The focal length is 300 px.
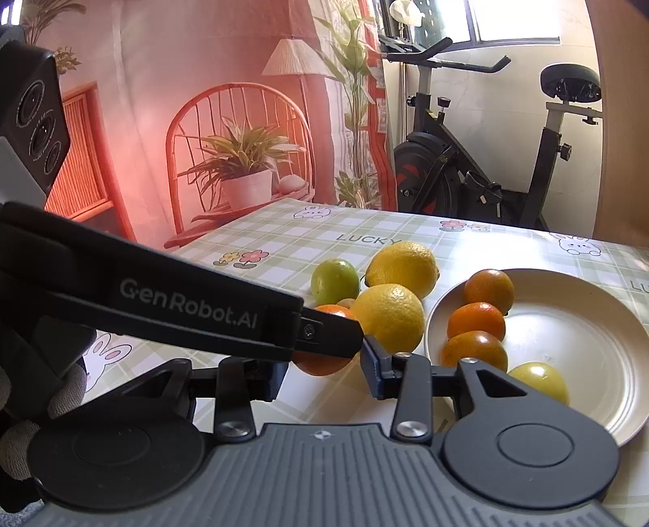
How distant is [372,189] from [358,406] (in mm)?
1079

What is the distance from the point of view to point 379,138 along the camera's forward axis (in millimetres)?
1137

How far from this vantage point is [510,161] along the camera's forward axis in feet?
3.75

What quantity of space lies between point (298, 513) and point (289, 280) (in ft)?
1.02

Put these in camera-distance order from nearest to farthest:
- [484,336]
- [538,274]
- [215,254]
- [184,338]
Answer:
1. [184,338]
2. [484,336]
3. [538,274]
4. [215,254]

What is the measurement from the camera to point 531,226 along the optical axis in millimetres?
843

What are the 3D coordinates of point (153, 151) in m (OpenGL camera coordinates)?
(-0.379, 0.260, -0.585)

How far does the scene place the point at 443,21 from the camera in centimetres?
114.1

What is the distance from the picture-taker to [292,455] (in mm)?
49

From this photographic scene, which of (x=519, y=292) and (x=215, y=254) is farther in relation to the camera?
(x=215, y=254)

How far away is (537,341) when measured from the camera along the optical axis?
185 millimetres

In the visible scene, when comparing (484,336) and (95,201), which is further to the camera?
(95,201)

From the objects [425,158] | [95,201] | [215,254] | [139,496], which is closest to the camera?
[139,496]

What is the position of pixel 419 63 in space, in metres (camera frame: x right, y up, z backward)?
(0.384, 0.776, -0.927)

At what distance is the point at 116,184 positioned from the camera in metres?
0.55

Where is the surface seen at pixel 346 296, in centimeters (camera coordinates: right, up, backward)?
(2.3, -2.7, -26.4)

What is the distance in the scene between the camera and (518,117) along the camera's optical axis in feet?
3.33

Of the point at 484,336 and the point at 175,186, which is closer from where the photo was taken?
the point at 484,336

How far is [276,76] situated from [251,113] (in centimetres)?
13.6

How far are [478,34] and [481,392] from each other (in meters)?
1.67

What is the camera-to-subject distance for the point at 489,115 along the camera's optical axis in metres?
1.13

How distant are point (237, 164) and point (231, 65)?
271 mm

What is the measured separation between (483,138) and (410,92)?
42.0cm
